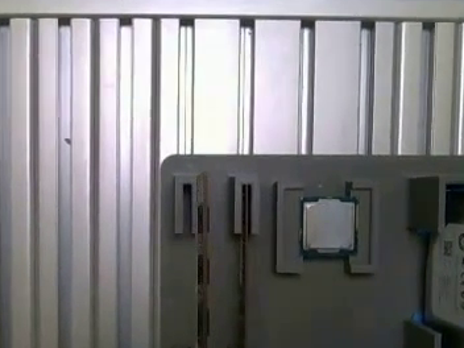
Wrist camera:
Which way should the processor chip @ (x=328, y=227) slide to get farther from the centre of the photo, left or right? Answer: Right
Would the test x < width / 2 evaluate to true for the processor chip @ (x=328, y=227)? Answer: No
